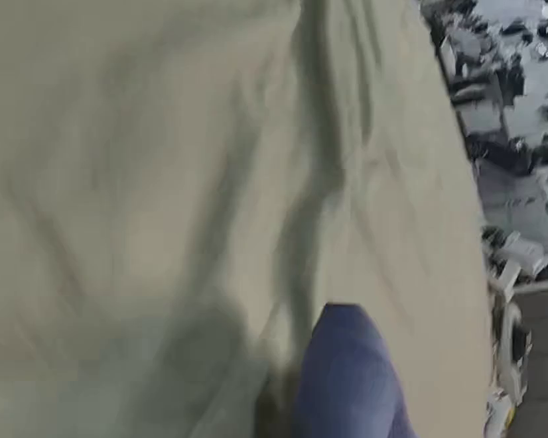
Query: Which is the more faraway one, the spot at pixel (500, 34) or the spot at pixel (164, 301)? Use a full sentence.
Result: Out of the spot at pixel (500, 34) and the spot at pixel (164, 301), the one further from the camera is the spot at pixel (500, 34).
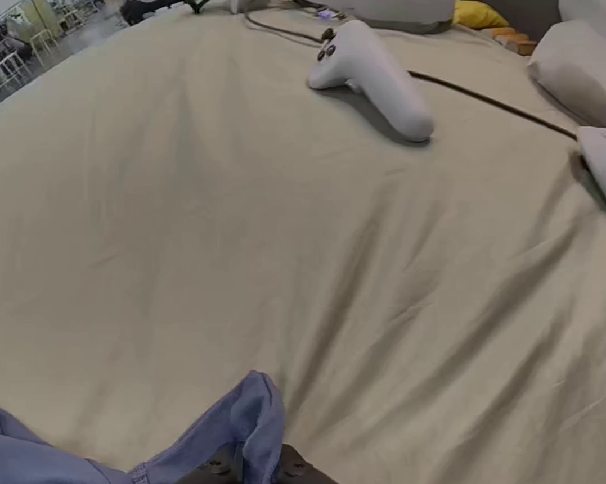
Query: Which is the more faraway one, the spot at pixel (219, 182) or the spot at pixel (155, 271)? Use a full sentence.
Result: Out of the spot at pixel (219, 182) and the spot at pixel (155, 271), the one further from the camera is the spot at pixel (219, 182).
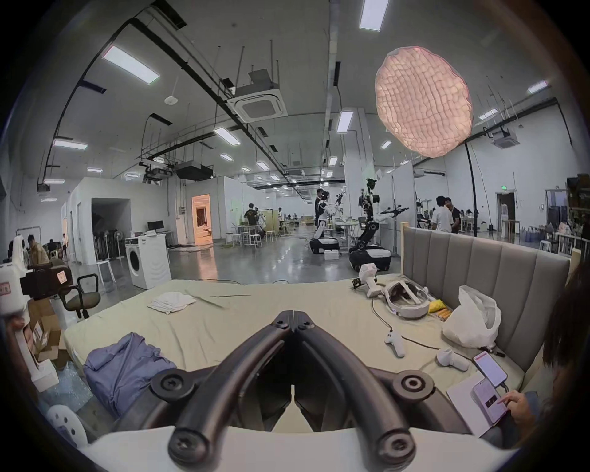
Query: Which is the more faraway one, the spot at pixel (270, 95) or the spot at pixel (225, 325)? Use a full sentence.
Result: Out of the spot at pixel (270, 95) and the spot at pixel (225, 325), the one further from the camera is the spot at pixel (270, 95).
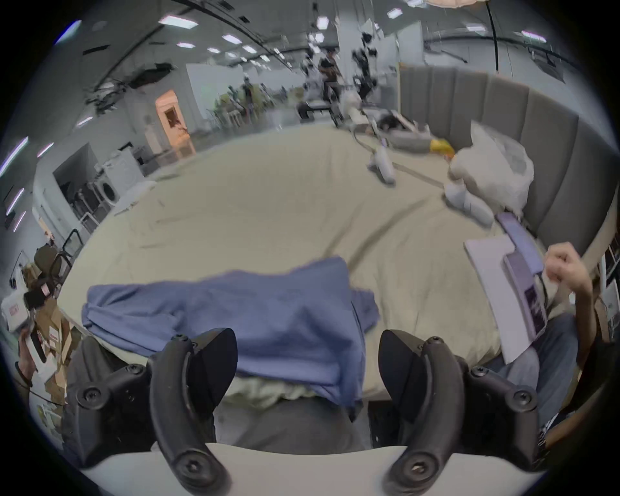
Query: Which is the more faraway one, the spot at pixel (297, 142) or the spot at pixel (235, 131)? Use a full sentence.
Result: Out of the spot at pixel (297, 142) and the spot at pixel (235, 131), the one further from the camera is the spot at pixel (235, 131).
